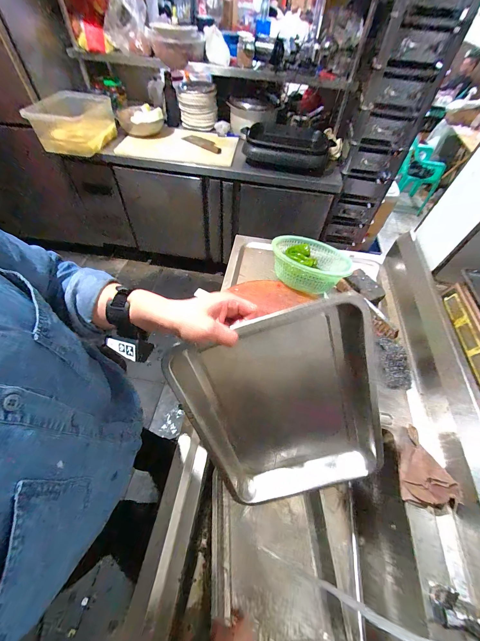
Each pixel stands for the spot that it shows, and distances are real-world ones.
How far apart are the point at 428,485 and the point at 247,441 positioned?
0.36 metres

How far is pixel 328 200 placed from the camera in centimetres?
127.8

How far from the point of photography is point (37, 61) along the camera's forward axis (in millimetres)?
1182

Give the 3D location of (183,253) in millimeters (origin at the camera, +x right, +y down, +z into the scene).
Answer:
(-389, -464, 1711)

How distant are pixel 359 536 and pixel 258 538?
0.863 ft

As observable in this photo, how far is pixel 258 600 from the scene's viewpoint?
0.57 metres

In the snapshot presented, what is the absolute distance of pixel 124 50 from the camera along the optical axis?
120.9 centimetres

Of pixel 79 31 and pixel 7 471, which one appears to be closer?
pixel 7 471

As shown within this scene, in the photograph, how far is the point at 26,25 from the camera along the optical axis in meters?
1.10

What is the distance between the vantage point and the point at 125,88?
143.3 centimetres

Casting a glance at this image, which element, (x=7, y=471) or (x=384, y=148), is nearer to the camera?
(x=7, y=471)

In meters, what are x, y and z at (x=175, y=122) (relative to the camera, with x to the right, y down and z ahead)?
(-0.375, -1.156, 1.452)

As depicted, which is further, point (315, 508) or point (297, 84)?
point (297, 84)

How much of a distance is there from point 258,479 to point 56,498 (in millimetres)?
414

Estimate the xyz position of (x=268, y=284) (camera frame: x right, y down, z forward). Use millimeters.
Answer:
(89, -112, 767)

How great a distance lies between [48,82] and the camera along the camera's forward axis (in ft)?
4.08

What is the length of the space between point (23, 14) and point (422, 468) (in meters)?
2.16

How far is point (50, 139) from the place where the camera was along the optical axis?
117.0cm

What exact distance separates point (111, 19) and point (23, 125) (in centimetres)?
64.9

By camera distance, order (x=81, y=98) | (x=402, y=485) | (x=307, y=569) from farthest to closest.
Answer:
(x=81, y=98) → (x=307, y=569) → (x=402, y=485)

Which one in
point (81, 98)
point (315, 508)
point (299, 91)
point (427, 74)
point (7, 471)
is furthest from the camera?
point (299, 91)

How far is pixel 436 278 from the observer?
75.7 cm

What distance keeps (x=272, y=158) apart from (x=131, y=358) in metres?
1.24
